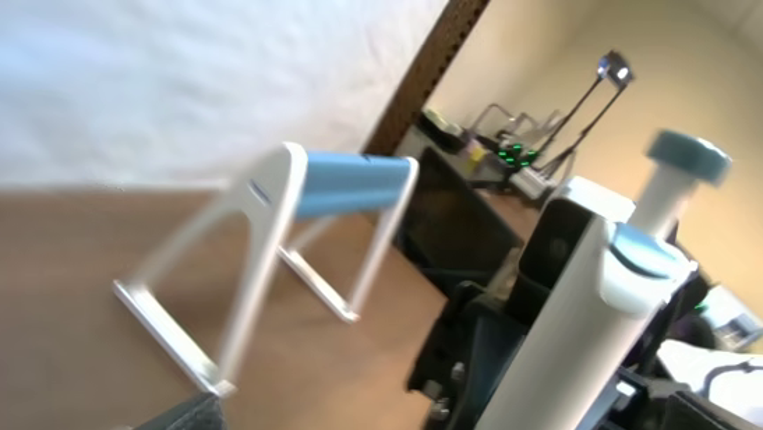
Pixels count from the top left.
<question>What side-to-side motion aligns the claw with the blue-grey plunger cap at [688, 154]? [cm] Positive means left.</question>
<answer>-6.0</answer>
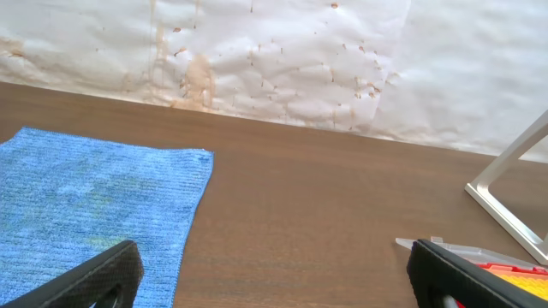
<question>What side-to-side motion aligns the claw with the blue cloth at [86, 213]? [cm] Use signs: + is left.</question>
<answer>21.5</answer>
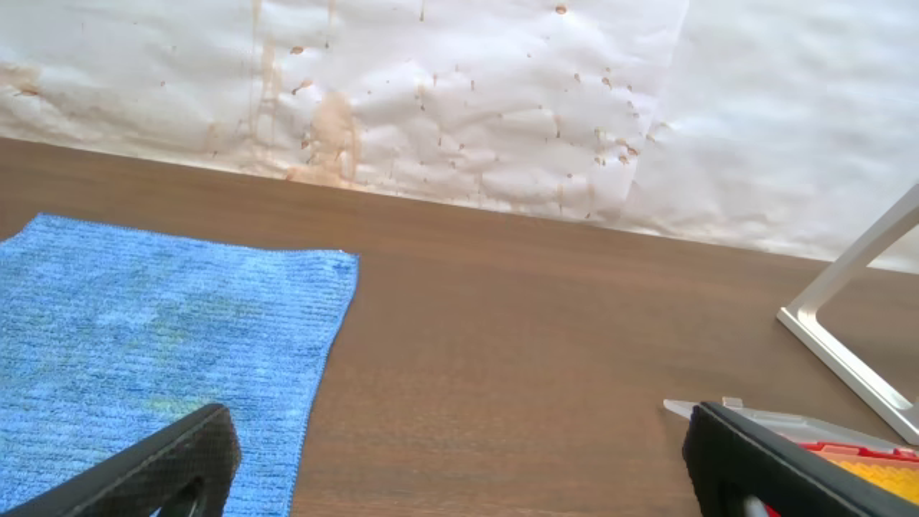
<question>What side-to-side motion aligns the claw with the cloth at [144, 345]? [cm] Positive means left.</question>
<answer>22.2</answer>
